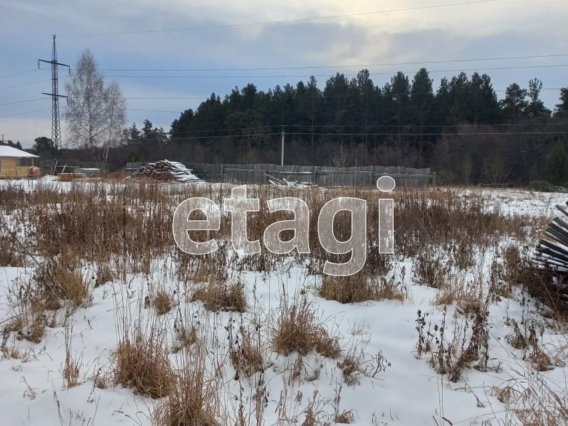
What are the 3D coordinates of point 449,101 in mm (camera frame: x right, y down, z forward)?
(19758, -13294, 41835)

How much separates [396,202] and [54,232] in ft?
21.9

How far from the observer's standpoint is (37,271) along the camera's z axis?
3.81 m

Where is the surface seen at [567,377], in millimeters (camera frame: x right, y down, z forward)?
(2037, 1181, 2525)

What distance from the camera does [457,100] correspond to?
3949cm

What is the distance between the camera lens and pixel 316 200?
6.69 m

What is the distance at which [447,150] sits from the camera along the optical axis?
36747 millimetres

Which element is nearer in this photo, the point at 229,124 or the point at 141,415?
the point at 141,415

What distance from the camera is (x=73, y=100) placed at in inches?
1075

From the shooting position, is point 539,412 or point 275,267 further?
point 275,267

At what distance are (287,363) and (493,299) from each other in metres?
2.44

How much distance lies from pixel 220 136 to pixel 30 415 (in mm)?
46843

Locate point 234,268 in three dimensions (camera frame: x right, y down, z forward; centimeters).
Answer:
(-62, 69, 438)

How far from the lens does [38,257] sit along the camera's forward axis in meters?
4.54

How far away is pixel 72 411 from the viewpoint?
213 centimetres

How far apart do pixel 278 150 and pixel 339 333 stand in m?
42.1

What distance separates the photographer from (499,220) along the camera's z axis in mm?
7144

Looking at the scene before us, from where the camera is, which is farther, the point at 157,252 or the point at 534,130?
the point at 534,130

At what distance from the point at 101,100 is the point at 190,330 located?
30.0m

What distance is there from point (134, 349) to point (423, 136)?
43.4 meters

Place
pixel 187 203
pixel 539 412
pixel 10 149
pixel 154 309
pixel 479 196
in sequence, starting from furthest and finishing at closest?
pixel 10 149
pixel 479 196
pixel 187 203
pixel 154 309
pixel 539 412

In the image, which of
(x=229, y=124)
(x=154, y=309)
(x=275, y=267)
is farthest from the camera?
(x=229, y=124)

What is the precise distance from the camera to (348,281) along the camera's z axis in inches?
148
